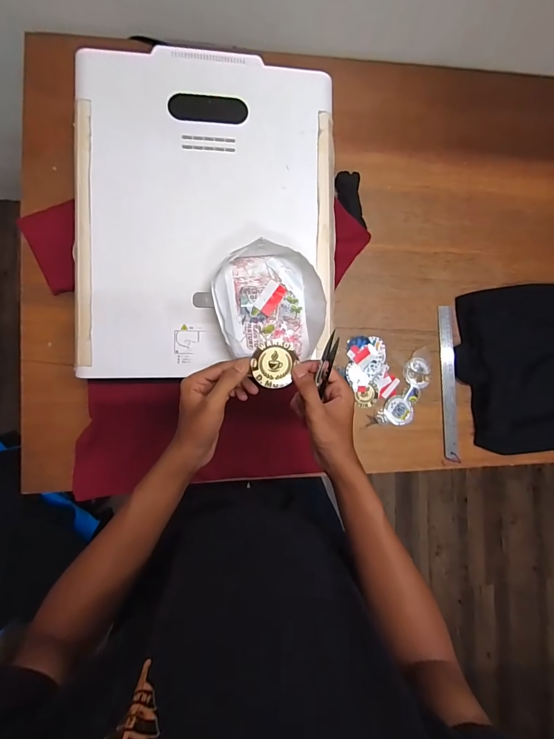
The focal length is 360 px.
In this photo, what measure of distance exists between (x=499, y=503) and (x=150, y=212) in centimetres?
180.2

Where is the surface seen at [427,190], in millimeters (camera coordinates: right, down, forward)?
(329, -392, 794)

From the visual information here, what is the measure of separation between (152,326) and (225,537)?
1.073 feet

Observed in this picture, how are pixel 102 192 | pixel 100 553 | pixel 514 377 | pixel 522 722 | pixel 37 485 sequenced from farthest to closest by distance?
pixel 522 722, pixel 514 377, pixel 37 485, pixel 102 192, pixel 100 553

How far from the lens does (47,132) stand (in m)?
0.721

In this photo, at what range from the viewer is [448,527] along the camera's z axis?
1.623 metres

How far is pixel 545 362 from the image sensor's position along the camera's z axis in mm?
791

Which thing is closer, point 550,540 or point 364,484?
point 364,484

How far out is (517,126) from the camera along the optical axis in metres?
0.839

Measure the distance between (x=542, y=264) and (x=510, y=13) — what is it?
1.669 ft

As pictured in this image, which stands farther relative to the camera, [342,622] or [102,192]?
[102,192]

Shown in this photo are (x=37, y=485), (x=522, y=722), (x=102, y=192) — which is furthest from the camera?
(x=522, y=722)

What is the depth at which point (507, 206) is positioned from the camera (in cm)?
80.1

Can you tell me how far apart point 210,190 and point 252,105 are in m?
0.154

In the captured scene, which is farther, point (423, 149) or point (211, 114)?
point (423, 149)

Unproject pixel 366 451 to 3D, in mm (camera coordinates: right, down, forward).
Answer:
(187, 172, 762)

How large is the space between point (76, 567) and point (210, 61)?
74.1cm

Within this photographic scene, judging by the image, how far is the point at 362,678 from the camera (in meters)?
0.285

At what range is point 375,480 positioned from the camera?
153.8 cm

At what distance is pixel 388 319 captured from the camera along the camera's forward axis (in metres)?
0.787

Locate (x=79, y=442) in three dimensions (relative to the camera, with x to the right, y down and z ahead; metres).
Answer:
(-0.365, 0.135, 0.673)

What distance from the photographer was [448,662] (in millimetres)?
379

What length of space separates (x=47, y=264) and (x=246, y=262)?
417 mm
